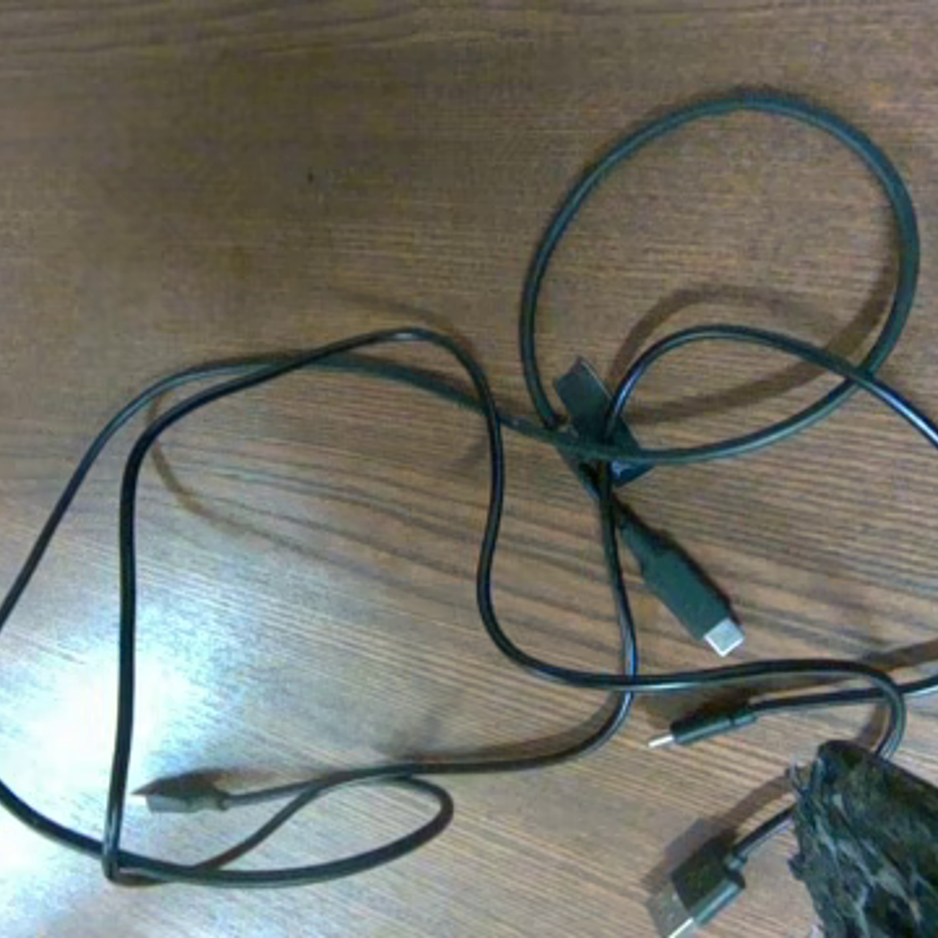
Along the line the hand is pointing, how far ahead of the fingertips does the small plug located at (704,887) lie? 8.6 cm.
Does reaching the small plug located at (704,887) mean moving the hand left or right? Right.
